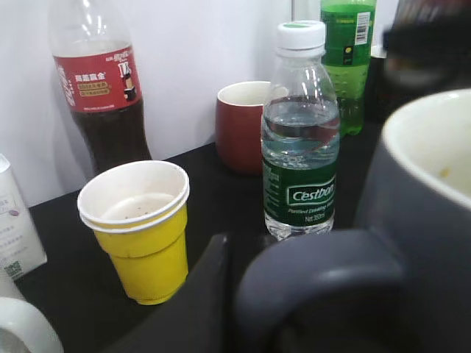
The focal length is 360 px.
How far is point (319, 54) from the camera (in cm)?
23.3
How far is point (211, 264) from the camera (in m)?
0.089
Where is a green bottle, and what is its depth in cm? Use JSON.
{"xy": [352, 59], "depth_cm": 40.9}
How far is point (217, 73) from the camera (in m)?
0.438
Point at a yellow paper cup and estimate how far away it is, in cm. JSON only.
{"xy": [140, 229], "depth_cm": 21.1}
